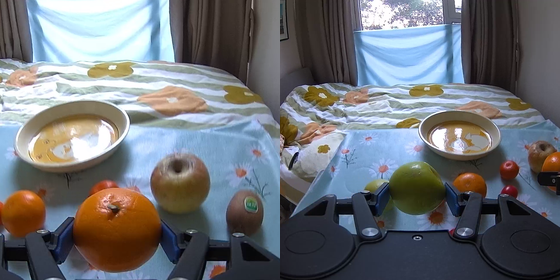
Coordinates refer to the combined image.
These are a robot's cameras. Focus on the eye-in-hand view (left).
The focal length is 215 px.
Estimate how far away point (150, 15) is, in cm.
124.7
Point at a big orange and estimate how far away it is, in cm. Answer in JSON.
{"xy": [117, 229], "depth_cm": 10.9}
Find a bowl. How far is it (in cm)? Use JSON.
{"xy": [72, 137], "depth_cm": 38.0}
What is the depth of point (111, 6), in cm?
122.7
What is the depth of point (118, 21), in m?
1.311
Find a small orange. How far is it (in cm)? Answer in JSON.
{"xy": [23, 212], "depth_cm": 22.6}
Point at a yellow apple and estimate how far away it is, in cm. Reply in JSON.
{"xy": [180, 183], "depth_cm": 22.5}
